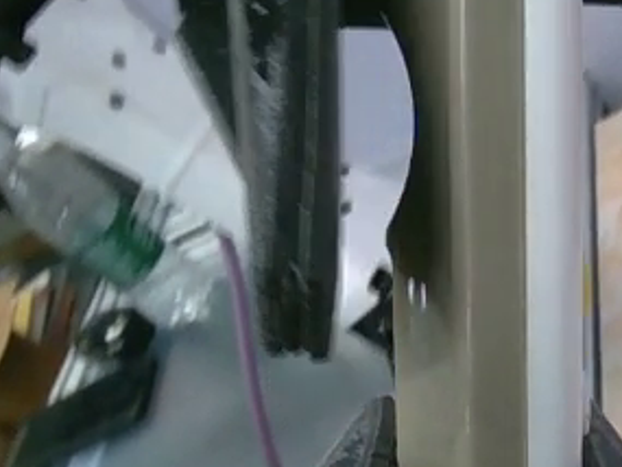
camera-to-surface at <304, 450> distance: 67.0 centimetres
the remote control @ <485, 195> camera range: 9.6 centimetres
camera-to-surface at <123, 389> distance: 86.4 centimetres
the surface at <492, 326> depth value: 9.6 centimetres
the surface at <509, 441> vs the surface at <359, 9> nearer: The surface at <509, 441>
